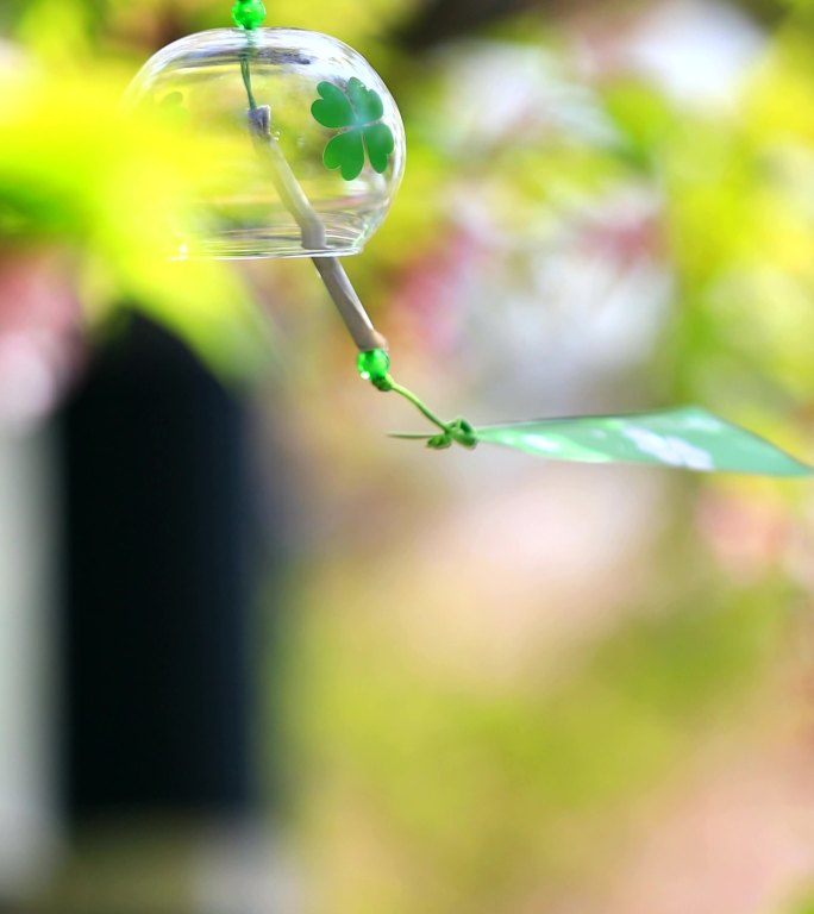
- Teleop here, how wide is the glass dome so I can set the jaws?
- About 3.1 in
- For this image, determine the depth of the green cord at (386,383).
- About 23.9 in
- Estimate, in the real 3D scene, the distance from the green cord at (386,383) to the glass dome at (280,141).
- About 3.3 in
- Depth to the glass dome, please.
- About 25.2 in
